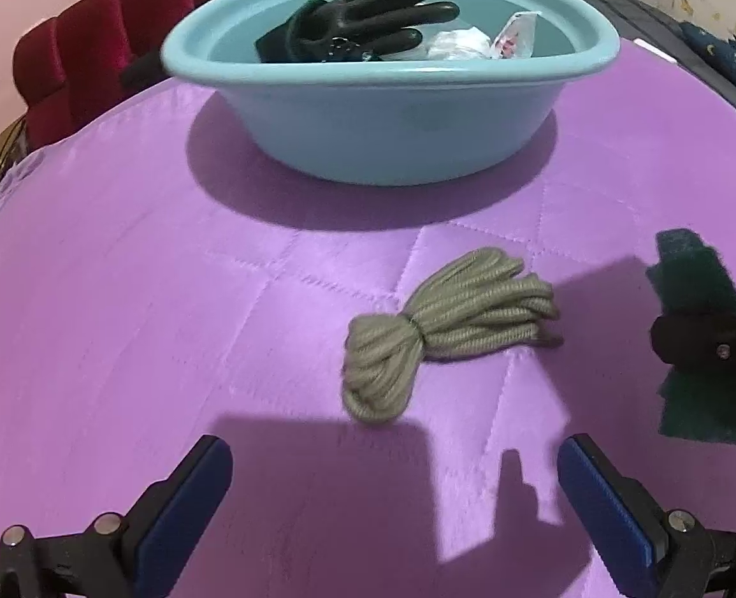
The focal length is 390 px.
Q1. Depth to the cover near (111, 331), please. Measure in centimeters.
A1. 17.6 cm.

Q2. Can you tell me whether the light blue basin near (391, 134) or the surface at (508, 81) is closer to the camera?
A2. The surface at (508, 81).

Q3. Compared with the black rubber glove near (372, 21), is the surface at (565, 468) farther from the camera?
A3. No.

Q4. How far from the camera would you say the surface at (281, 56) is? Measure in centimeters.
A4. 24.1 cm.

